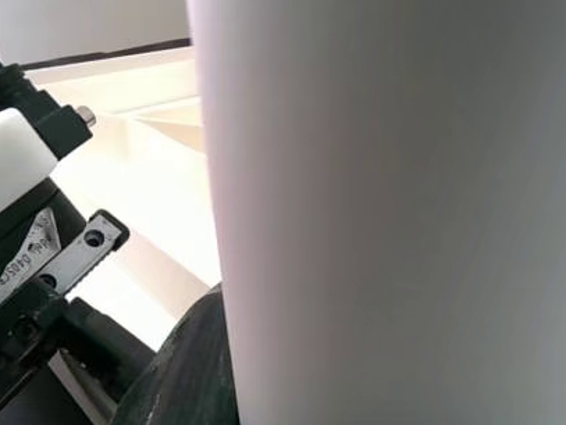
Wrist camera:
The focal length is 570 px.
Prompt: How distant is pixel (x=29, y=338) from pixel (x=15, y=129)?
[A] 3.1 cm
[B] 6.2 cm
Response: [B] 6.2 cm

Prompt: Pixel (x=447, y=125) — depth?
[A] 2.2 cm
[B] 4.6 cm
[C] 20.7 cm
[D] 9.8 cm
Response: [B] 4.6 cm

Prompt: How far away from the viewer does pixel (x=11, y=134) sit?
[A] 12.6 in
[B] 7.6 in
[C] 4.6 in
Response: [C] 4.6 in

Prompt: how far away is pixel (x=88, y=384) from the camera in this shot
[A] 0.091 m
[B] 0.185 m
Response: [B] 0.185 m

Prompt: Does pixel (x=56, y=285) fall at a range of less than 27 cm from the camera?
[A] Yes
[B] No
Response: [A] Yes

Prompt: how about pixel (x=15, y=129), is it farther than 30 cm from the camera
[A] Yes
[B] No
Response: [B] No

